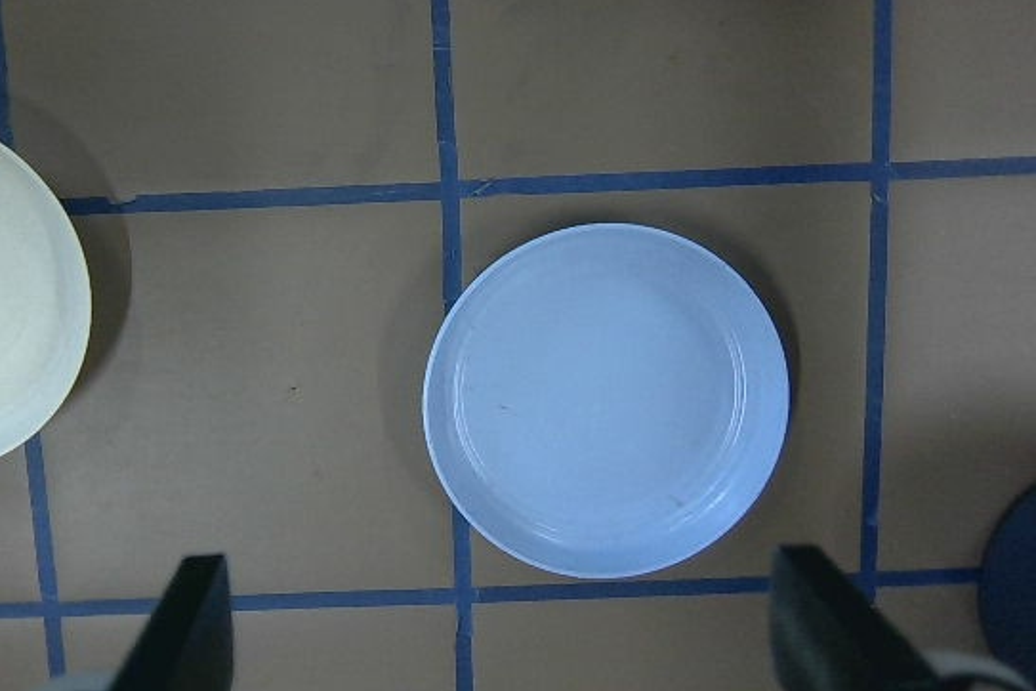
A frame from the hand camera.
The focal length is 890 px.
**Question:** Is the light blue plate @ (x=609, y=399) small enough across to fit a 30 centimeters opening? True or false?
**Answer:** true

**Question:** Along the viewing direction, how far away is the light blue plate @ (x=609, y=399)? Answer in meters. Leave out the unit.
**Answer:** 0.499

